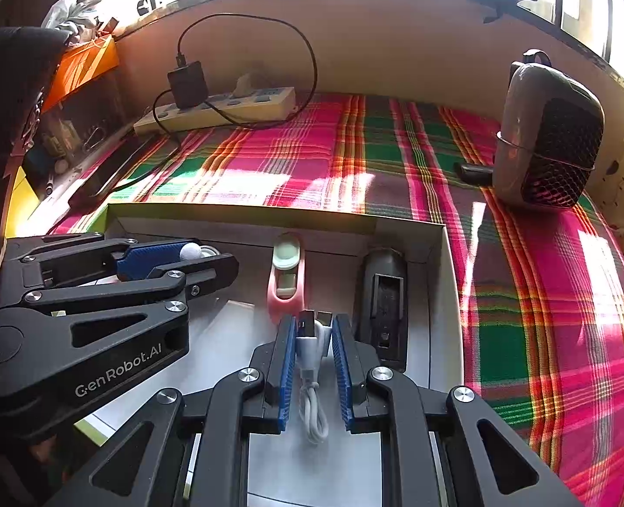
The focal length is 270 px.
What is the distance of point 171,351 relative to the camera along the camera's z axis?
3.05 inches

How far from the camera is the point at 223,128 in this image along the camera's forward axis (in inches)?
12.14

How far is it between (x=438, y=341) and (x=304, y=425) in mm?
76

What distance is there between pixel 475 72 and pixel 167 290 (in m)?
0.466

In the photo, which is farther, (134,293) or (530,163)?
(530,163)

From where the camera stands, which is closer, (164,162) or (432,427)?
(432,427)

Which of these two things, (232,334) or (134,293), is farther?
(232,334)

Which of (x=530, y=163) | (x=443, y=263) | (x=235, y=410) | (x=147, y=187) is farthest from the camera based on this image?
(x=147, y=187)

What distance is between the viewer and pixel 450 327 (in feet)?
0.348

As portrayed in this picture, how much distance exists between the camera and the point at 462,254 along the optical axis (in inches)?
6.48

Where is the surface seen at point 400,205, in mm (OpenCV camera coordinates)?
(68, -37, 197)

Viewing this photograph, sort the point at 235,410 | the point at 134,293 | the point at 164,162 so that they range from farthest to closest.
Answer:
the point at 164,162
the point at 134,293
the point at 235,410

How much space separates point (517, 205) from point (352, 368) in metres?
0.212

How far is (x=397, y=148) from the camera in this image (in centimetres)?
25.4

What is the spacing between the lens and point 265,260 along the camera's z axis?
0.166 m

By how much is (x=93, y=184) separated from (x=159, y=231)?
0.182 metres

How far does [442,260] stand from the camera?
0.420 feet

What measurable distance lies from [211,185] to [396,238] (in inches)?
6.57

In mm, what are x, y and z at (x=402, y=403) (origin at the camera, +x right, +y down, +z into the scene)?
(25, 41, 62)

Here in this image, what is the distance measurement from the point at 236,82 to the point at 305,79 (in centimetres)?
12.3

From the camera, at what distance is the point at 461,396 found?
0.200ft

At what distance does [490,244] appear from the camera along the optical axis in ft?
0.552

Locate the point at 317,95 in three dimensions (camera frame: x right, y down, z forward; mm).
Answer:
(9, -249, 369)
